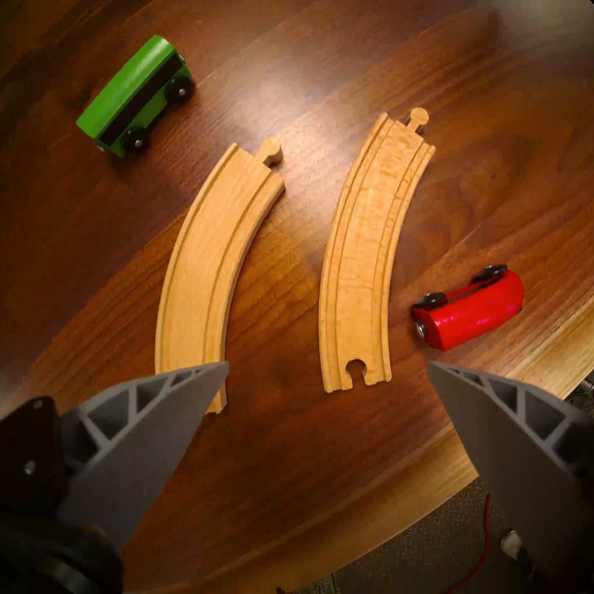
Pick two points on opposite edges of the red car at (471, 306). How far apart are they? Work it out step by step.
Real size: about 6.5 cm
Edge pixels: (417, 331), (522, 283)
Size in pixels = sqrt((522 - 417)^2 + (331 - 283)^2) = 115 px
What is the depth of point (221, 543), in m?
0.183
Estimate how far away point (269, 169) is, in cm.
17.3
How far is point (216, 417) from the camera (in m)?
0.184
